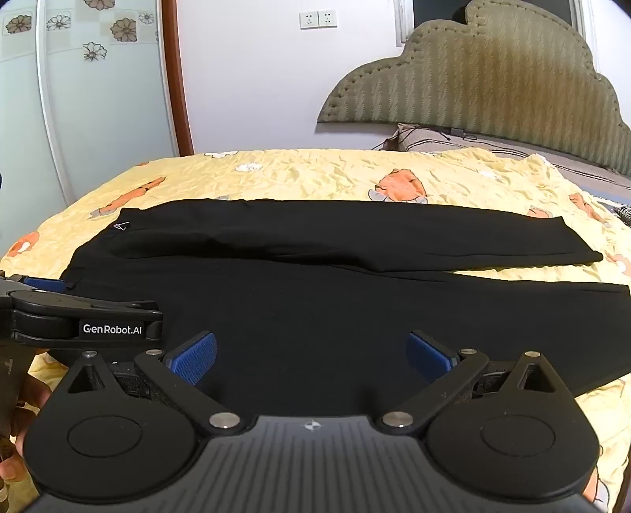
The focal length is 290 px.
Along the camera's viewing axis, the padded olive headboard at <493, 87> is 1.009 meters out.
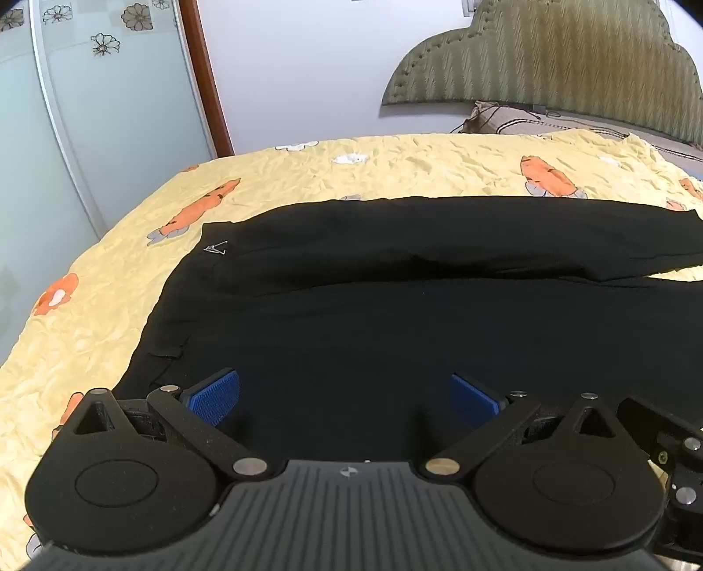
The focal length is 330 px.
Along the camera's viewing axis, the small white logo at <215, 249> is 0.364 meters out.
